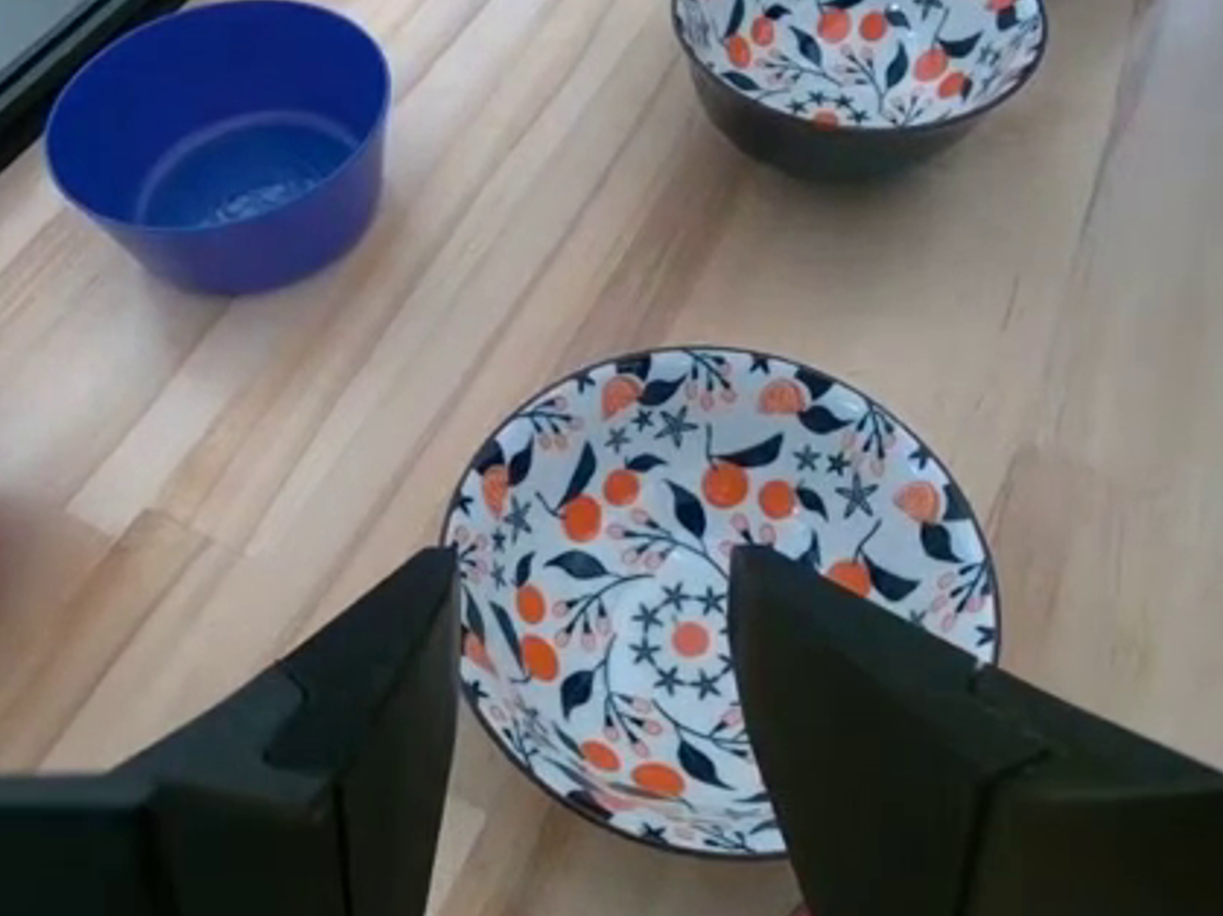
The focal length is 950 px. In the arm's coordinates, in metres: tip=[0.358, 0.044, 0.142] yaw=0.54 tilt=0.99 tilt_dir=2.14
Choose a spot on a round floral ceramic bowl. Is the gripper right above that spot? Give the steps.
Round floral ceramic bowl: at (693, 450)
Going straight down, the gripper lands at: (592, 811)
Offset right in the image ≈ 0.032 m
Offset up in the image ≈ 0.098 m
Image right, in the arm's axes = (cos(yaw), sin(yaw)) = (cos(0.54), sin(0.54)) = (0.858, 0.514)
Image up, in the arm's axes = (-sin(yaw), cos(yaw)) = (-0.514, 0.858)
Move = offset right × image right + offset up × image up = 0.032 × (0.858, 0.514) + 0.098 × (-0.514, 0.858) = (-0.023, 0.101) m
Target = tip + move = (0.358, 0.044) + (-0.023, 0.101) = (0.335, 0.145) m
Length of the move = √((-0.023)² + 0.101²) = 0.104 m
Lined up (within 0.02 m)? 0.104 ≥ 0.02, so no
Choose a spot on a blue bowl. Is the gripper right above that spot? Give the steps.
Blue bowl: at (220, 118)
Going straight down, the gripper lands at: (592, 811)
Offset right in the image ≈ -0.133 m
Offset up in the image ≈ 0.272 m
Image right, in the arm's axes = (cos(yaw), sin(yaw)) = (cos(0.54), sin(0.54)) = (0.858, 0.514)
Image up, in the arm's axes = (-sin(yaw), cos(yaw)) = (-0.514, 0.858)
Move = offset right × image right + offset up × image up = -0.133 × (0.858, 0.514) + 0.272 × (-0.514, 0.858) = (-0.254, 0.165) m
Target = tip + move = (0.358, 0.044) + (-0.254, 0.165) = (0.104, 0.209) m
Length of the move = √((-0.254)² + 0.165²) = 0.303 m
Lined up (within 0.02 m)? 0.303 ≥ 0.02, so no
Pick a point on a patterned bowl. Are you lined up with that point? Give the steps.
Patterned bowl: at (862, 24)
Going straight down, the gripper lands at: (592, 811)
Offset right in the image ≈ 0.115 m
Offset up in the image ≈ 0.283 m
Image right, in the arm's axes = (cos(yaw), sin(yaw)) = (cos(0.54), sin(0.54)) = (0.858, 0.514)
Image up, in the arm's axes = (-sin(yaw), cos(yaw)) = (-0.514, 0.858)
Move = offset right × image right + offset up × image up = 0.115 × (0.858, 0.514) + 0.283 × (-0.514, 0.858) = (-0.047, 0.302) m
Target = tip + move = (0.358, 0.044) + (-0.047, 0.302) = (0.311, 0.346) m
Length of the move = √((-0.047)² + 0.302²) = 0.306 m
Lined up (within 0.02 m)? 0.306 ≥ 0.02, so no
